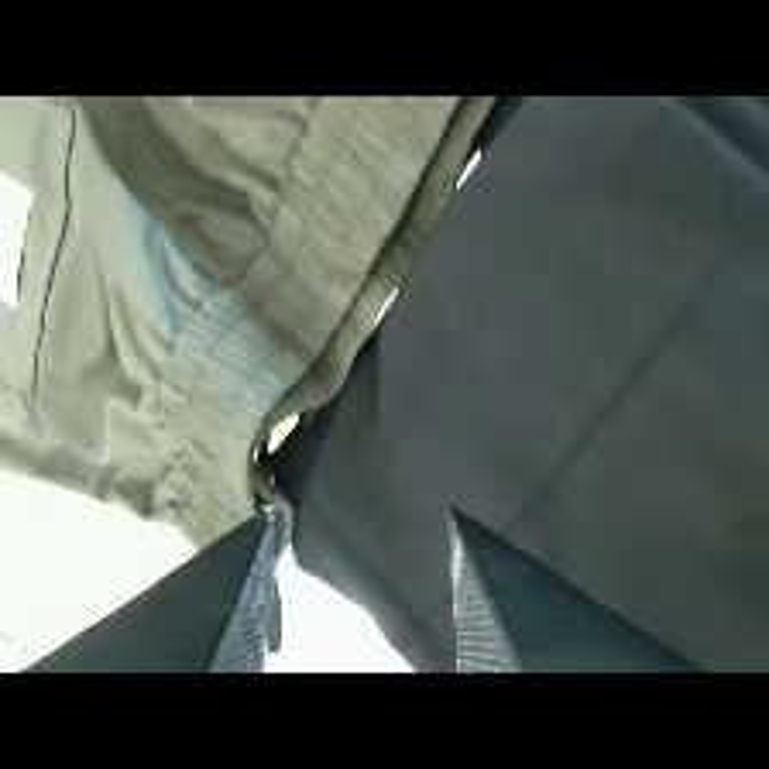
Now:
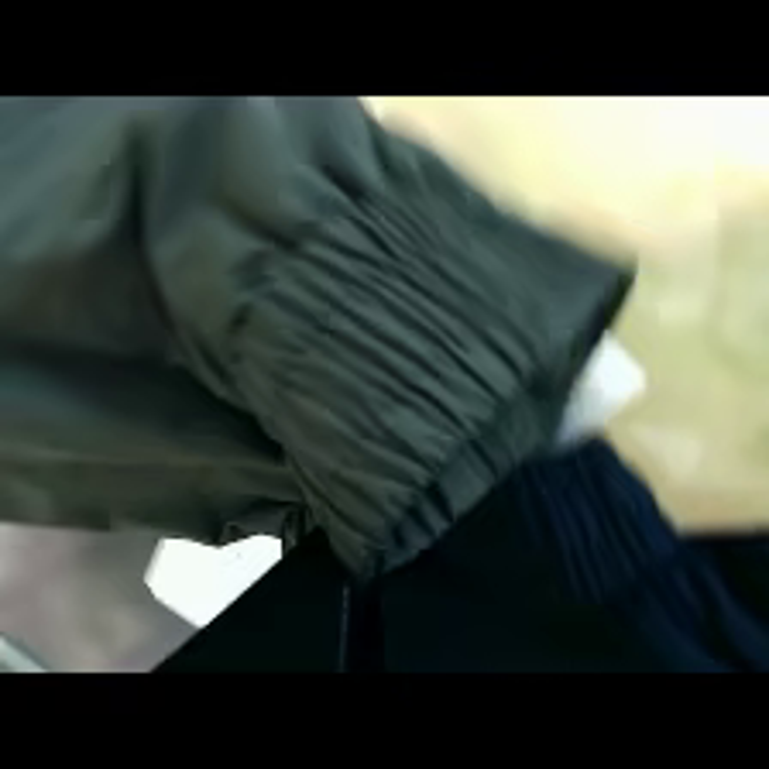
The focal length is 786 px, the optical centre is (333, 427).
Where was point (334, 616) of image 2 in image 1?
on the gripper
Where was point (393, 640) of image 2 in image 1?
on the gripper
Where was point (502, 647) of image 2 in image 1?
on the gripper
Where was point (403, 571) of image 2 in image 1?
on the gripper
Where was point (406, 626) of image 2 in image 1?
on the gripper
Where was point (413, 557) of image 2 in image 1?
on the gripper
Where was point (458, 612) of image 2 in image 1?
on the gripper
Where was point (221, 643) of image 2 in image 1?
on the gripper
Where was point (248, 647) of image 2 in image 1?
on the gripper
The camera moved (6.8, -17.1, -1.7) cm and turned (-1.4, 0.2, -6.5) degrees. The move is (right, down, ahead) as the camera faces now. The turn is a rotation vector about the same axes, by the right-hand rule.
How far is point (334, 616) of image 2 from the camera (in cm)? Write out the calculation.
Match in image 1: it moves with the camera, so can't triangulate
Depth by eye ≈ 11.7 cm
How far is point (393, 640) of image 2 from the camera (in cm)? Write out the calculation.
Match in image 1: it moves with the camera, so can't triangulate
Depth by eye ≈ 11.4 cm
